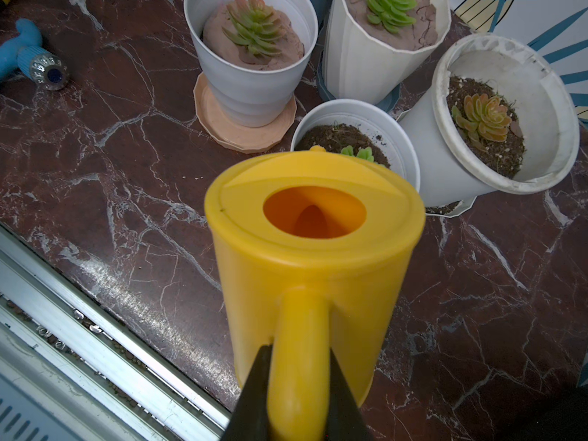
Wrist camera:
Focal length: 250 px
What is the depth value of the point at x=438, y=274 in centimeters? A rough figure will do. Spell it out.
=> thirty-six centimetres
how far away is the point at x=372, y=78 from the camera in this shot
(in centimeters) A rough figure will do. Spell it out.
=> thirty centimetres
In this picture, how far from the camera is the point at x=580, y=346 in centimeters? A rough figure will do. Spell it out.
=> thirty-eight centimetres
